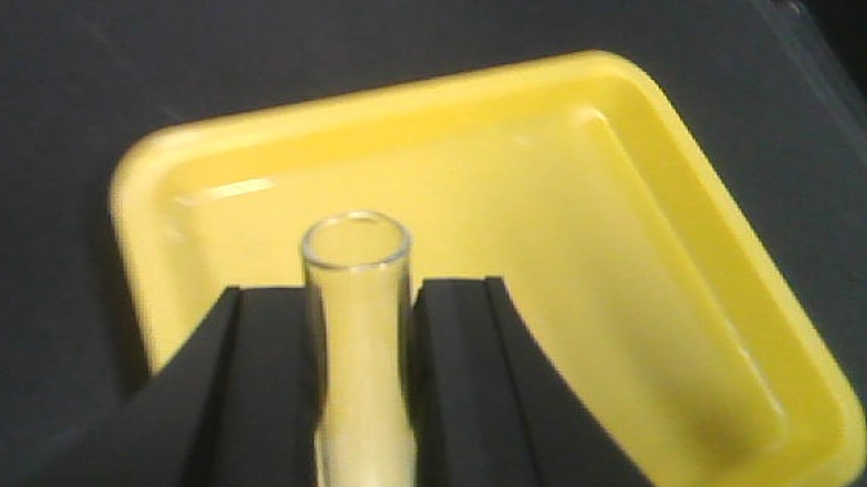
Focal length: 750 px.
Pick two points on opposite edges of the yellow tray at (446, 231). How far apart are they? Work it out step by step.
Actual span ~ 37.0 cm
Endpoints: (148, 137), (827, 352)
Apparent span = sqrt((827 - 148)**2 + (352 - 137)**2) = 712 px
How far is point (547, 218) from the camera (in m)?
0.442
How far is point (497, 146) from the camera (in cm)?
45.6
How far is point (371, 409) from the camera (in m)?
0.107
